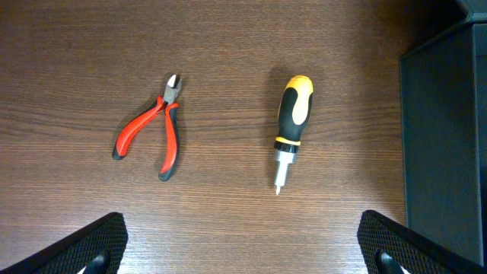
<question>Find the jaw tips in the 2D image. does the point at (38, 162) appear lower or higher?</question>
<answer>higher</answer>
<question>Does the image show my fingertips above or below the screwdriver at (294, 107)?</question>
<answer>below</answer>
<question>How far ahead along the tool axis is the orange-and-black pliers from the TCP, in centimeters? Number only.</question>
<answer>17.7</answer>
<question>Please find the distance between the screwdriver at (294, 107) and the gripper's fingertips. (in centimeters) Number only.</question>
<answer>15.7</answer>
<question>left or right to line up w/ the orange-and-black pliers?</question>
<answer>left</answer>
